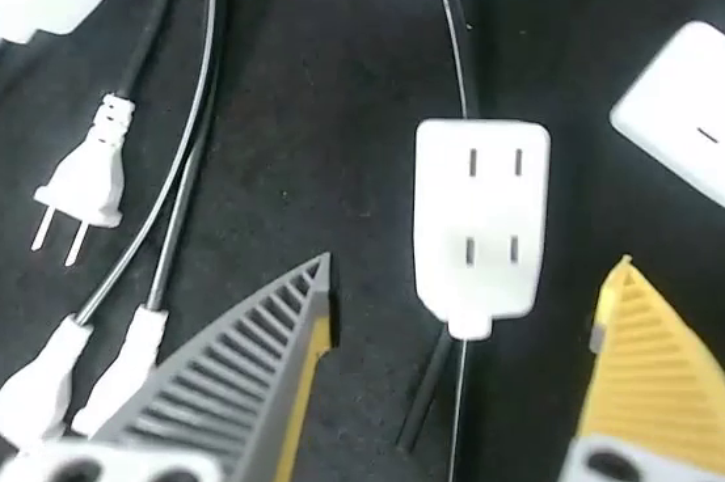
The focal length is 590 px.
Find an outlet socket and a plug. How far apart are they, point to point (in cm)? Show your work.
Outlet socket: at (483, 199), depth ≈ 13.7 cm
Plug: at (84, 184), depth ≈ 17.6 cm
Difference across the image ≈ 11.0 cm
Depth difference = 17.6 - 13.7 = 3.9 cm
Straight-line distance = √(difference across the image² + depth difference²) = √(11.0² + 3.9²) = 11.7 cm
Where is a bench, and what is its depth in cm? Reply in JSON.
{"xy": [291, 106], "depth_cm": 17.6}
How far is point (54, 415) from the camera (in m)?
0.180
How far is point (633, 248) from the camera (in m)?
0.159
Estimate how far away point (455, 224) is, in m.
0.138
